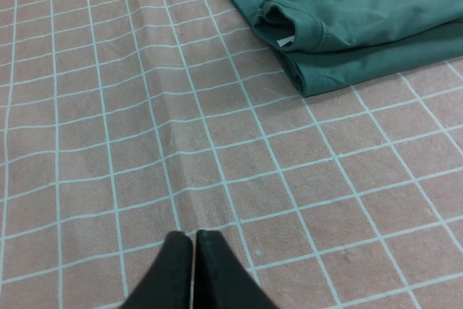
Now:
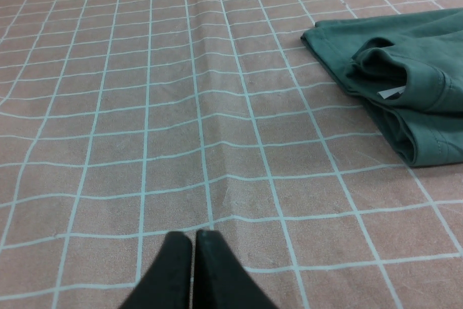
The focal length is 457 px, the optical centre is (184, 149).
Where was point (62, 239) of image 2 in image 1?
[53, 186]
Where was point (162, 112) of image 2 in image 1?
[111, 70]
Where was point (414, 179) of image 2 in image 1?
[305, 106]
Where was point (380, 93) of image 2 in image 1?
[278, 42]
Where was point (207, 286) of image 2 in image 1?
on the gripper
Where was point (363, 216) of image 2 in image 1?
[269, 139]
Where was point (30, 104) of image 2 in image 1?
out of view
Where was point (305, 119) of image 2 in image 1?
[226, 65]
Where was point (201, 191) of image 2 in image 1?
[152, 135]
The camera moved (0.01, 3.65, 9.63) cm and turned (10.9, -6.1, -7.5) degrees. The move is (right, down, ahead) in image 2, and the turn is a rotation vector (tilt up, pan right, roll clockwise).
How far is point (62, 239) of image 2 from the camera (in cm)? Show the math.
Same point in image 1: (53, 186)
Lens distortion: small
Without the rotation = (53, 186) rotated by (-10.9, 6.1, 7.5) degrees = (92, 259)
Shift in x = 92 - 62 = 30 px
Pixels from centre = 92 - 184 = -92 px
Depth = (focal length * move right - pixels from centre * move ahead) / shift = (457 * 0.01 - (-92) * 9.63) / 30 = (4.57 - (-885.96)) / 30 = 890.53 / 30 = 29.7 cm
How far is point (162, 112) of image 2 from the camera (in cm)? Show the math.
Same point in image 1: (111, 70)
Lens distortion: small
Without the rotation = (111, 70) rotated by (-10.9, 6.1, 7.5) degrees = (166, 152)
Shift in y = 152 - 112 = 40 px
Pixels from centre = 152 - 149 = 3 px
Depth = (focal length * move down - pixels from centre * move ahead) / shift = (457 * 3.65 - 3 * 9.63) / 40 = (1668.05 - 28.89) / 40 = 1639.16 / 40 = 41.0 cm
